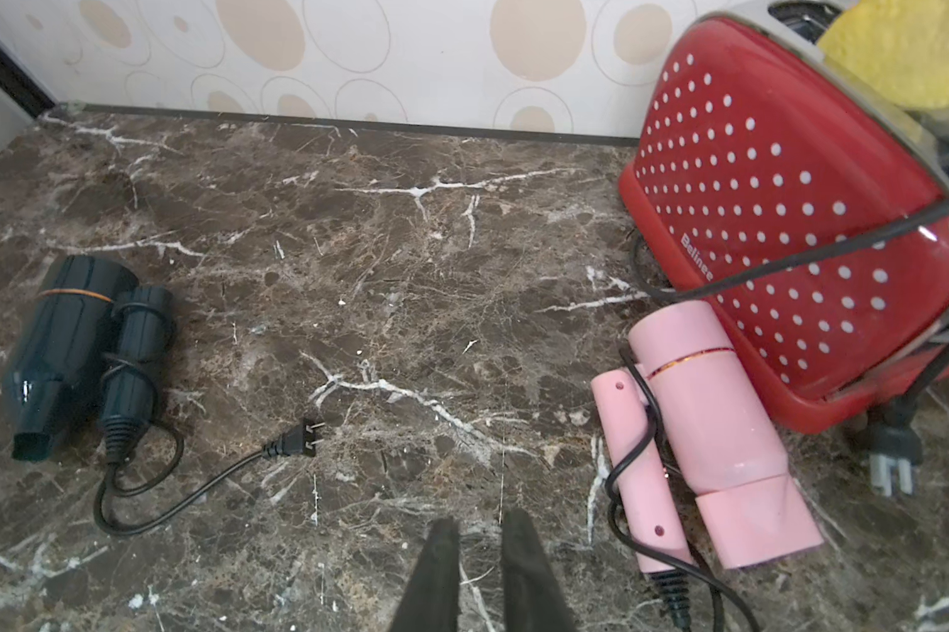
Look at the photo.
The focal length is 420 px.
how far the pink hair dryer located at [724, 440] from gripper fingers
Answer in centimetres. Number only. 24.2
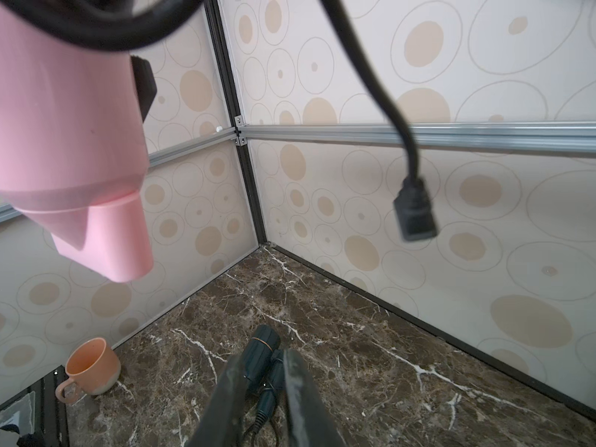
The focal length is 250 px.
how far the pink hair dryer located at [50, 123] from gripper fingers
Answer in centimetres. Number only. 11.2
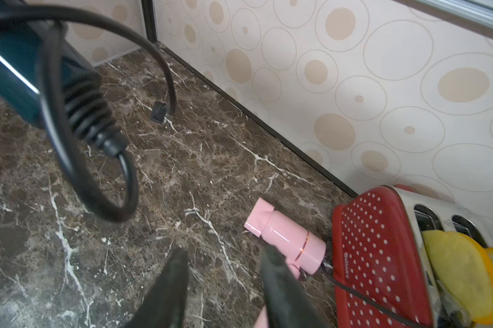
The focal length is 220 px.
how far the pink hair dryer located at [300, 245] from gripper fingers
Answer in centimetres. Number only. 39.6
